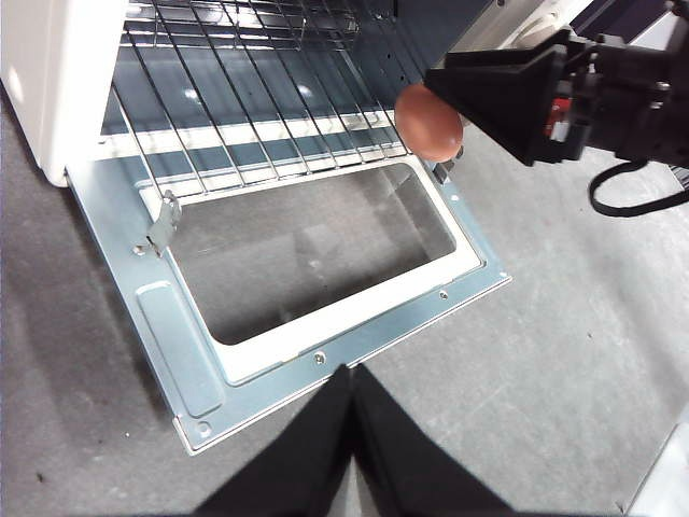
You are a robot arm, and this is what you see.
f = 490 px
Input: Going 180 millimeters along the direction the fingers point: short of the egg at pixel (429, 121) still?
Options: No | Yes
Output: Yes
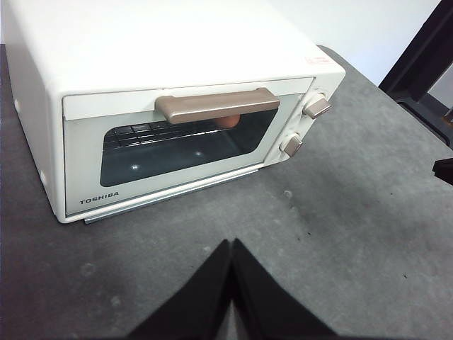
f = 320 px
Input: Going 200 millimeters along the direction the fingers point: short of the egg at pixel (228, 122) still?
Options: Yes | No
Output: Yes
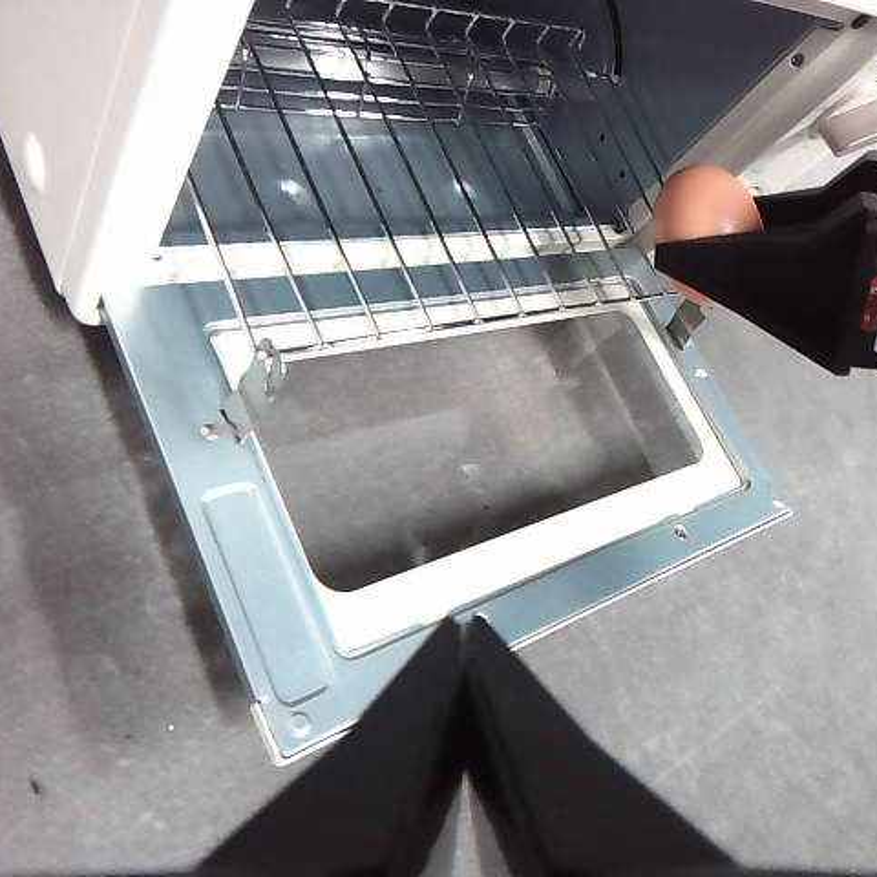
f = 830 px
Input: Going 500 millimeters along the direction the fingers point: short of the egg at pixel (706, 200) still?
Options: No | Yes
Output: No
